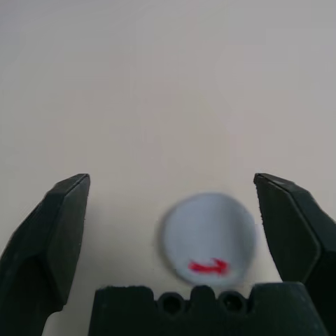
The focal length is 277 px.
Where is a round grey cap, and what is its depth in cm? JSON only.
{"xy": [209, 238], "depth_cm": 14.0}
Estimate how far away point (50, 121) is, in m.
0.238
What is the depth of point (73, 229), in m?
0.098
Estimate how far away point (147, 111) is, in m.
0.207
